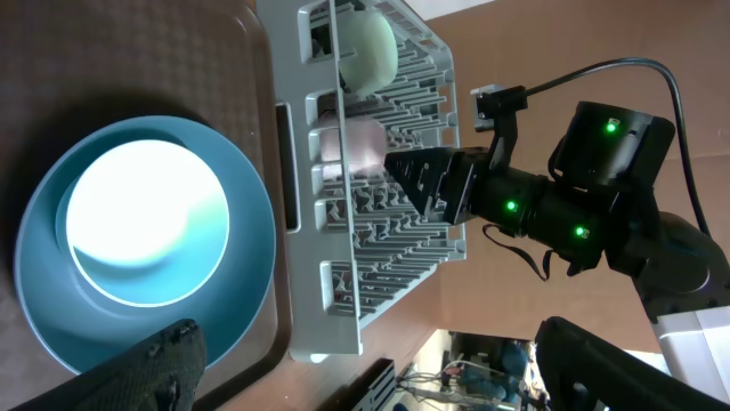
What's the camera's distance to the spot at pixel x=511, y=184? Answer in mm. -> about 335 mm
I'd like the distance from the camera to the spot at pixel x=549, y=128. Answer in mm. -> about 842 mm
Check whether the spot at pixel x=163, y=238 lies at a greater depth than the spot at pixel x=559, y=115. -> nope
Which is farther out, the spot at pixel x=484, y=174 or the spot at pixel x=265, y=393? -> the spot at pixel x=265, y=393
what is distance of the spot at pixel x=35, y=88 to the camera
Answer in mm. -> about 247 mm
